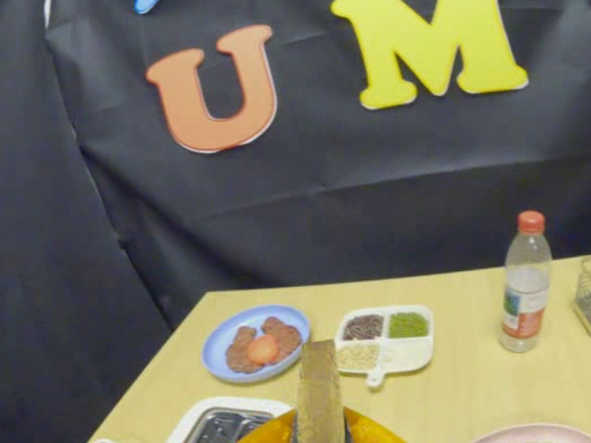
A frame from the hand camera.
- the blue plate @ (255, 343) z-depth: 58.4 cm.
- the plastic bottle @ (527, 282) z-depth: 38.4 cm.
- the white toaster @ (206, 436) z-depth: 26.5 cm.
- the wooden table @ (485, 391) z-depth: 38.1 cm.
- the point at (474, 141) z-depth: 68.9 cm.
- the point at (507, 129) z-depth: 65.5 cm.
